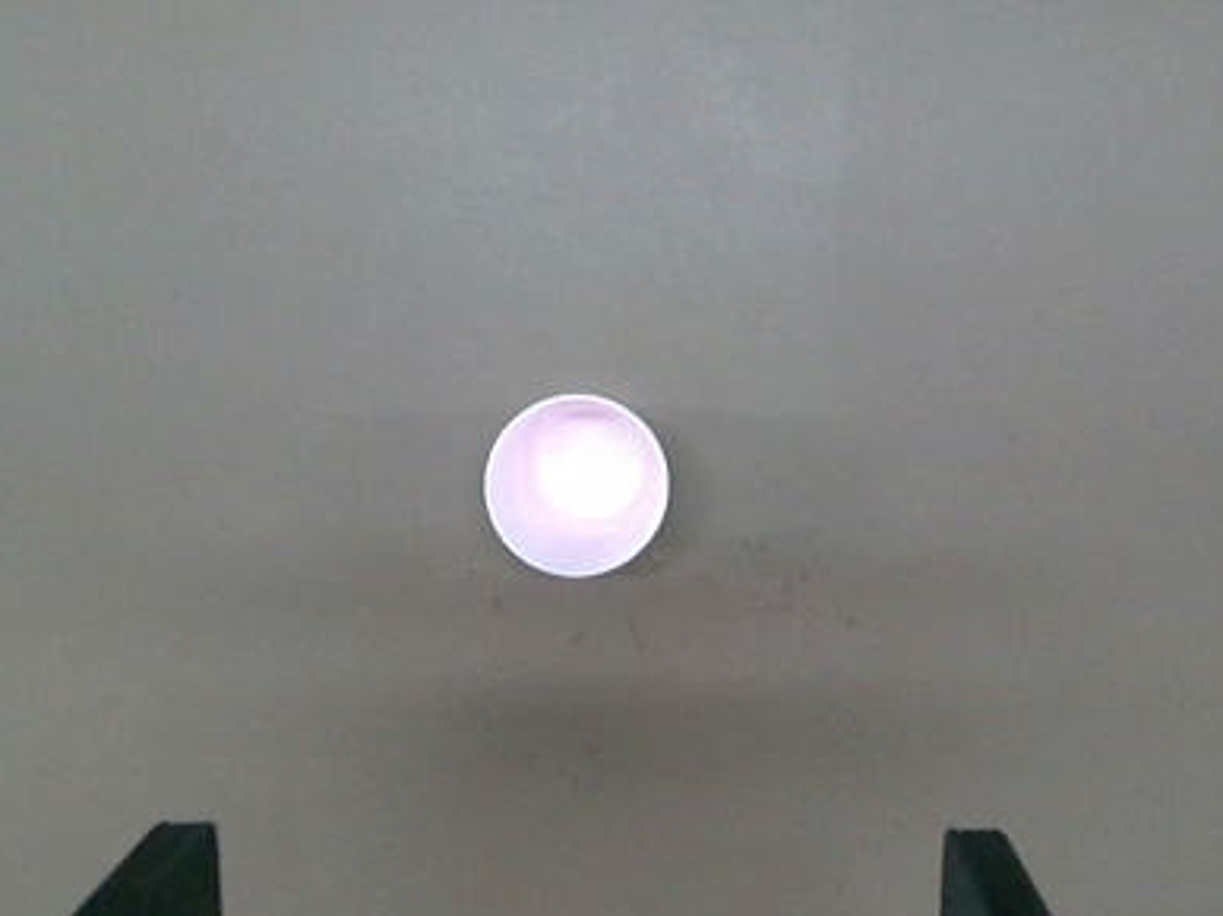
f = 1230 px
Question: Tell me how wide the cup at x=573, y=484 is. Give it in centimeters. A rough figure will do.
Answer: 8 cm

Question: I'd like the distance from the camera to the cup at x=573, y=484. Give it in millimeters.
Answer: 576 mm

